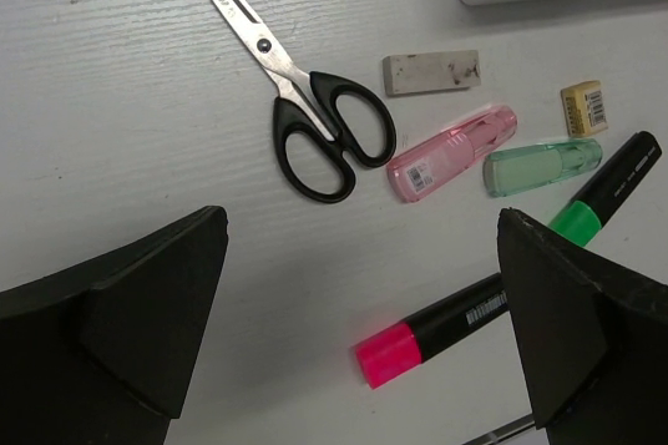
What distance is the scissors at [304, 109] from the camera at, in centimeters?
25.2cm

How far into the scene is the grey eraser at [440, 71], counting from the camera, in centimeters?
26.8cm

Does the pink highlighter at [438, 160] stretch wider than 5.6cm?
no

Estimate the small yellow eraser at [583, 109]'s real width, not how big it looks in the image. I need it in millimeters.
25mm

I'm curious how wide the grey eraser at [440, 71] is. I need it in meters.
0.021m

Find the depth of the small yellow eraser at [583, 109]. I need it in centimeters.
30.5cm

